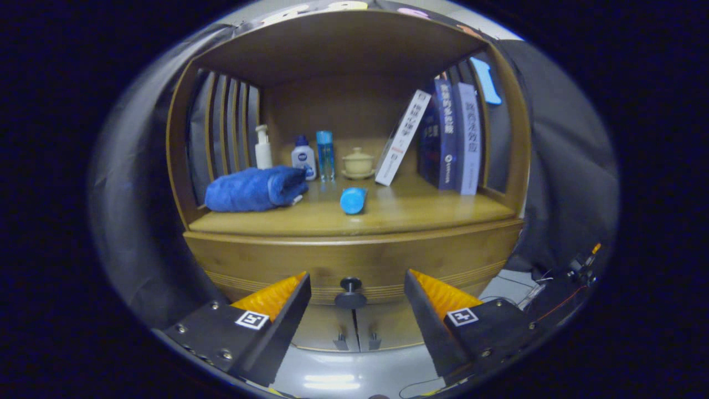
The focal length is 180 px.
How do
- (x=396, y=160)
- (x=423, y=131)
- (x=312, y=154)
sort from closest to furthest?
1. (x=396, y=160)
2. (x=423, y=131)
3. (x=312, y=154)

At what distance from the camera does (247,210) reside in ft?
0.822

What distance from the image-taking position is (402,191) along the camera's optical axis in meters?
0.331

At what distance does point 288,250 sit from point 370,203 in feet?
0.471

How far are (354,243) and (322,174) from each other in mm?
307

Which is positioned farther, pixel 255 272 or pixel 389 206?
pixel 389 206

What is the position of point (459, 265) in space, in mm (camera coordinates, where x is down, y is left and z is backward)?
(89, -135, -205)

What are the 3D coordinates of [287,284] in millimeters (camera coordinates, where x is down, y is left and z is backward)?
(69, 55, -122)

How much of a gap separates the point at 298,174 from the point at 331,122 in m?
0.247

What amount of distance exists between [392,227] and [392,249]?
0.029 meters

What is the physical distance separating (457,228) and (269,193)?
25.9 centimetres

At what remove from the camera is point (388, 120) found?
0.461 metres

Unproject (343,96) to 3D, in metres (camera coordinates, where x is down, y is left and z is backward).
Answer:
(-0.363, 0.043, -0.426)

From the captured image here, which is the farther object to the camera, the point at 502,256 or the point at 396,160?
the point at 396,160

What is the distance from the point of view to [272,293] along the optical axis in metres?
0.102

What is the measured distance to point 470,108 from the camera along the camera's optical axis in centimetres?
22.9

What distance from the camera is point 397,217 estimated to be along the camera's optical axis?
22.5 cm

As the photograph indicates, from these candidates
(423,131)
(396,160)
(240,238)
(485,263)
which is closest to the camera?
(240,238)

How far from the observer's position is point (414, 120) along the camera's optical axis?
311 millimetres

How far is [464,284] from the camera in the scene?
0.220 meters

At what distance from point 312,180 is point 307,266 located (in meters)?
0.314

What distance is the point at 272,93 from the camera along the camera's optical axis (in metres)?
0.402
